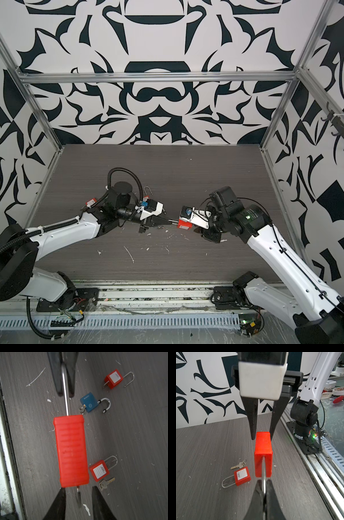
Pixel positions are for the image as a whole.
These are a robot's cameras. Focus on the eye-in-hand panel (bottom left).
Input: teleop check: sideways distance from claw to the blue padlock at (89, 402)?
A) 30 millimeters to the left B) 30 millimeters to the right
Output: B
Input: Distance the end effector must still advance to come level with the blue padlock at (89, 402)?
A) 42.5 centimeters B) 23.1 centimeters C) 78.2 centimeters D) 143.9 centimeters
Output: B
